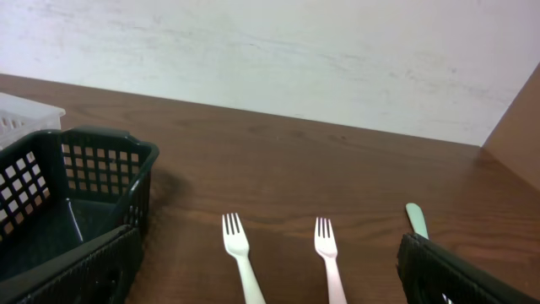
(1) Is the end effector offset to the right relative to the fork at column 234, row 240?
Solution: Yep.
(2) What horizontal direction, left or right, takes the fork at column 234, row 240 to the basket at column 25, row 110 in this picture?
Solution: Left.
